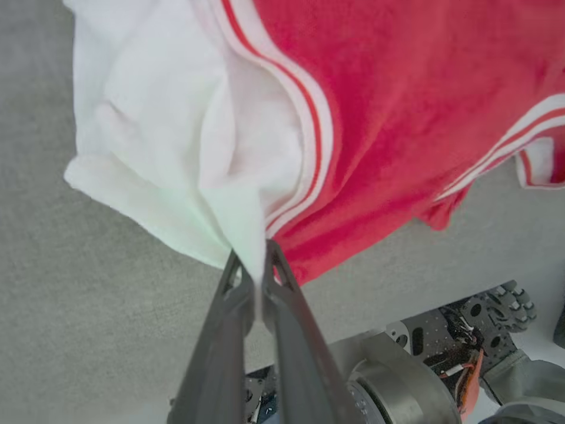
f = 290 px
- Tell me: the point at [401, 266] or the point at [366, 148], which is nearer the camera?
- The point at [366, 148]
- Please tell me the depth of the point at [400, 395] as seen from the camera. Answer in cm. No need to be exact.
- ~37 centimeters
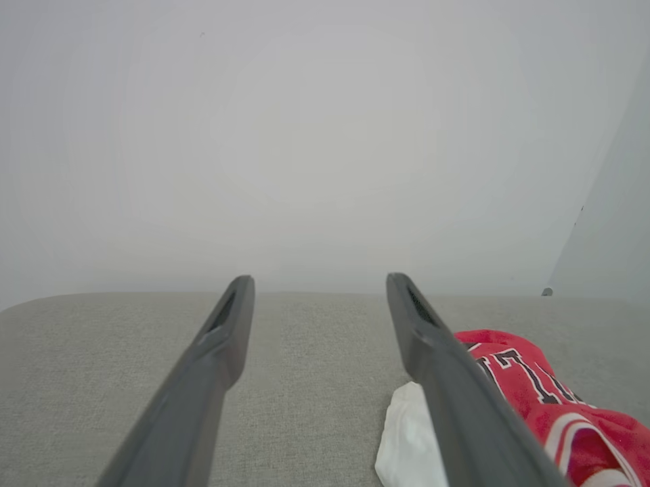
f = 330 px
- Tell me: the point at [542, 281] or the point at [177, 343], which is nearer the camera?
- The point at [177, 343]
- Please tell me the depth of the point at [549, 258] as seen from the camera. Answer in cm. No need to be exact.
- ~78 centimeters
